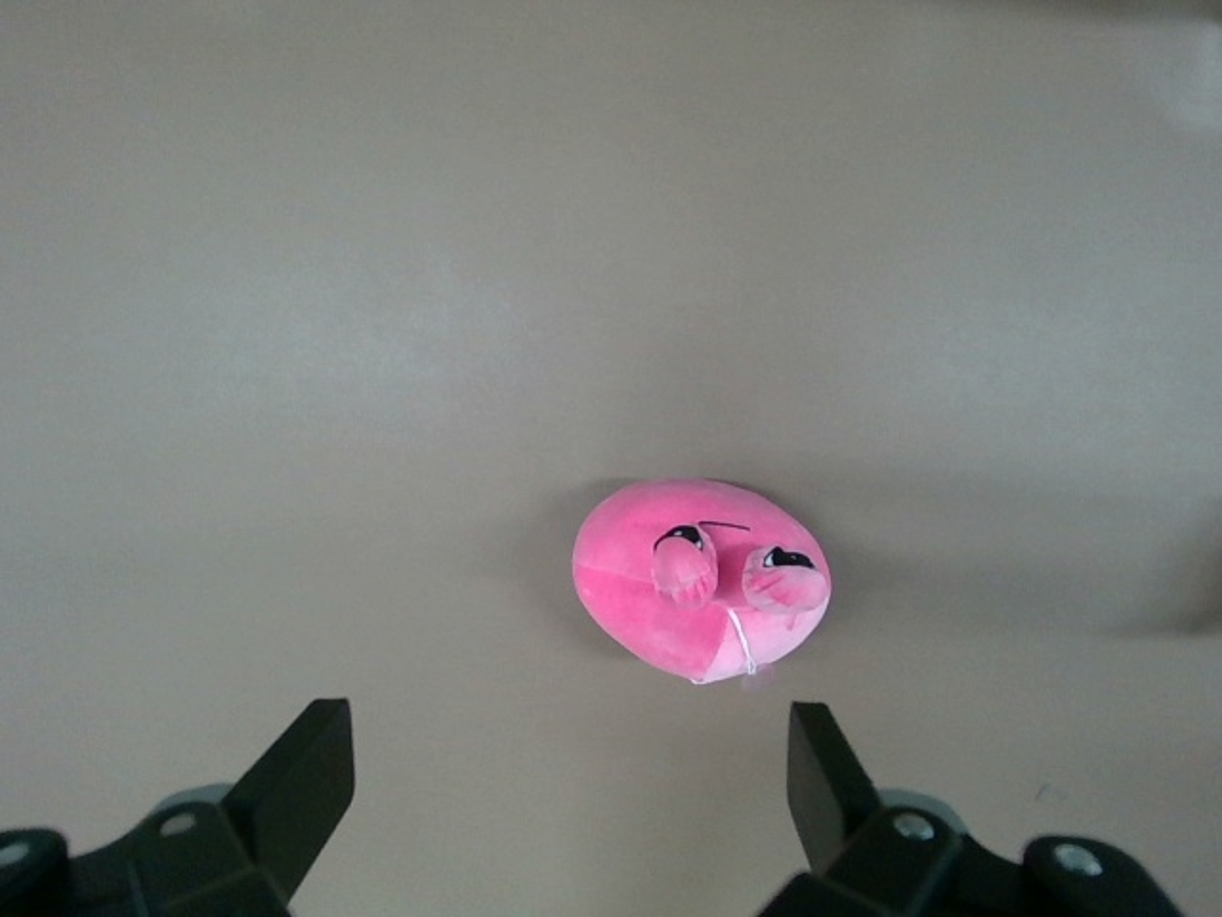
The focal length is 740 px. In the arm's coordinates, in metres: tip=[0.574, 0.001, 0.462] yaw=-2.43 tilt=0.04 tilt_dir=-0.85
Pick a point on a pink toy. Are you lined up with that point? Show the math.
Pink toy: pixel (694, 572)
Where the gripper would land: (604, 528)
Gap right in the image ≈ 0.056 m
Gap up in the image ≈ -0.016 m
Image right, in the arm's axes = (cos(yaw), sin(yaw)) = (cos(-2.43), sin(-2.43)) = (-0.757, -0.653)
Image up, in the arm's axes = (-sin(yaw), cos(yaw)) = (0.653, -0.757)
Move = gap right × image right + gap up × image up = 0.056 × (-0.757, -0.653) + (-0.016) × (0.653, -0.757) = (-0.053, -0.024) m
Goal = tip + move = (0.574, 0.001) + (-0.053, -0.024) = (0.521, -0.023) m
Distance to move = √((-0.053)² + (-0.024)²) = 0.058 m
Lined up (within 0.02 m)? 0.058 ≥ 0.02, so no
